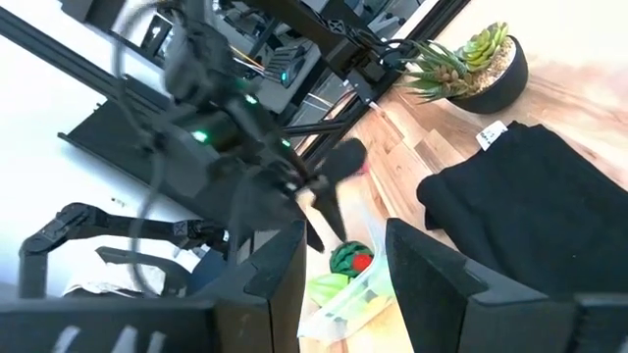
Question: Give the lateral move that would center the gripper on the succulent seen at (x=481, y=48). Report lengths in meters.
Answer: For the succulent seen at (x=481, y=48): 0.187 m to the right.

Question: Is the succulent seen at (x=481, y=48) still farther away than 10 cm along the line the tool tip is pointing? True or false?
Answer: true

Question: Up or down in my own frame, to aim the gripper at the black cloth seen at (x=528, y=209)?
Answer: In the gripper's frame, the vertical direction toward the black cloth seen at (x=528, y=209) is down.

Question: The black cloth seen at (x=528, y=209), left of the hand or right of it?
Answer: From what I can see, right.

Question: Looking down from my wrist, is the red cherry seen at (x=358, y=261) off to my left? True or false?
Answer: false

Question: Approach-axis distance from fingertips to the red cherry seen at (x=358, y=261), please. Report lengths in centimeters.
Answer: 23.9 cm.

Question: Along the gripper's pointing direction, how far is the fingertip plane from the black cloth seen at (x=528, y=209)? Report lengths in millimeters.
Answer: 181 mm in the pointing direction.

